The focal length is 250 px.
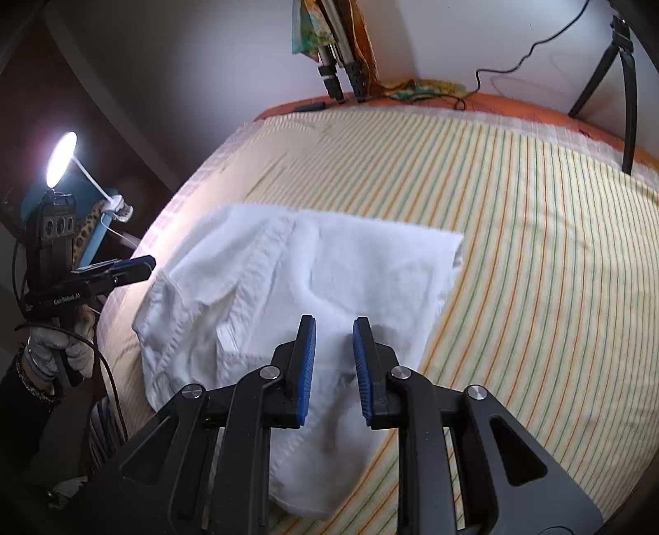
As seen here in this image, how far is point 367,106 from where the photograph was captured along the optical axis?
1.069 ft

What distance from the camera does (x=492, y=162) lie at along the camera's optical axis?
7.01 inches

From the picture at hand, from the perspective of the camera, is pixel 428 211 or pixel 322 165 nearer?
pixel 428 211

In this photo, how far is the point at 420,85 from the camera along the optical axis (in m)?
0.306

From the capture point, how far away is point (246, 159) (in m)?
0.354

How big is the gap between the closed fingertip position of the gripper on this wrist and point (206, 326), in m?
0.077

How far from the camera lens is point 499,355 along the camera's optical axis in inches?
4.12

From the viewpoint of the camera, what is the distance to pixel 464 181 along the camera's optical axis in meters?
0.178

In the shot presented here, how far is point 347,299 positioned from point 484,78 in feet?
1.228

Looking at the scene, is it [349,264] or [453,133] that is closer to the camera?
[349,264]

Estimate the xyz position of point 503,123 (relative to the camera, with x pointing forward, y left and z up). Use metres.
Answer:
(0.207, -0.196, 0.156)

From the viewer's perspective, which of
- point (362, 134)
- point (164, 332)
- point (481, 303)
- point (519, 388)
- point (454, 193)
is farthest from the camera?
point (362, 134)

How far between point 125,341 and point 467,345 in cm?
34.2

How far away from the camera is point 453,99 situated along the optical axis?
0.268 m

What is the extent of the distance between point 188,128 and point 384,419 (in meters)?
1.083

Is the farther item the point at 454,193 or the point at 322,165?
the point at 322,165

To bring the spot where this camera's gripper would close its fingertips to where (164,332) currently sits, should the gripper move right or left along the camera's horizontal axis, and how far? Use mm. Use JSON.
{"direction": "left", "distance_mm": 116}

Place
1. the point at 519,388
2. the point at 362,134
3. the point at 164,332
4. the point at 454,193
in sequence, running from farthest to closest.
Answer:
the point at 362,134, the point at 454,193, the point at 164,332, the point at 519,388

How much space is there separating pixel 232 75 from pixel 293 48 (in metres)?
0.284

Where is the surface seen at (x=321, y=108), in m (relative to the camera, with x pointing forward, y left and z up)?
(0.379, 0.014, 0.262)

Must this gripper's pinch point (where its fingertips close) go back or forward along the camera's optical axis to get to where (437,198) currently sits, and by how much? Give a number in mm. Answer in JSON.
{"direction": "forward", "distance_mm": 48}

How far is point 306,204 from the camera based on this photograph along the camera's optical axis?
9.02 inches

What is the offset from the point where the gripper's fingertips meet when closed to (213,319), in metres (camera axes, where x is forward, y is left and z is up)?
(0.009, 0.071, 0.002)

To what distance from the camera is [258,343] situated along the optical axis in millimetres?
115

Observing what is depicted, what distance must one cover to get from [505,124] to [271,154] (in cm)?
30.3

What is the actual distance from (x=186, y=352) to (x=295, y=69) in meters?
0.508

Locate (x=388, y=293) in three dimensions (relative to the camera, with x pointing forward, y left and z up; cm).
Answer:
(11.6, -2.7, -1.5)
